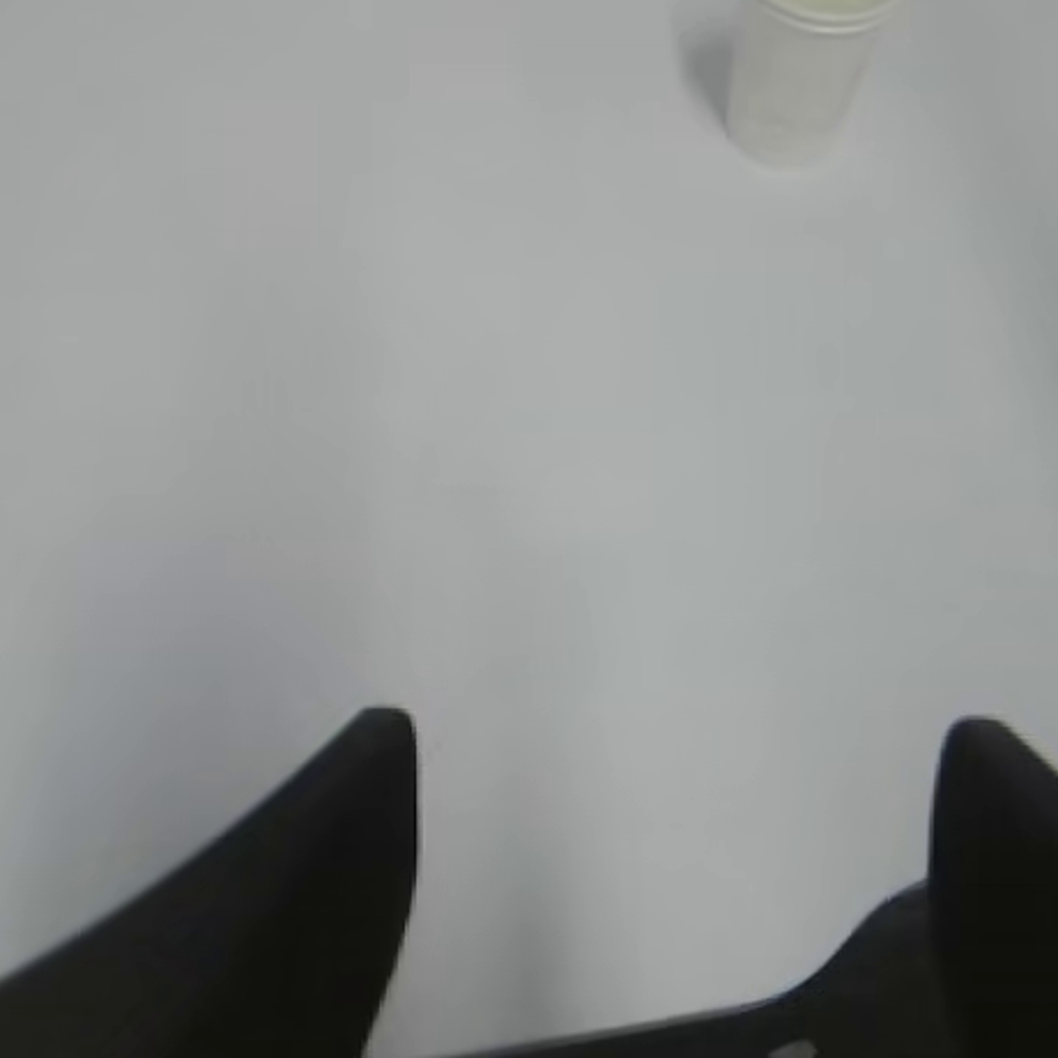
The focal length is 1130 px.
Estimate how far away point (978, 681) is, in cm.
39.5
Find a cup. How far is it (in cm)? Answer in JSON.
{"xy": [806, 51], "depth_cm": 46.2}
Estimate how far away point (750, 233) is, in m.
0.508
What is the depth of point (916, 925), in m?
0.346
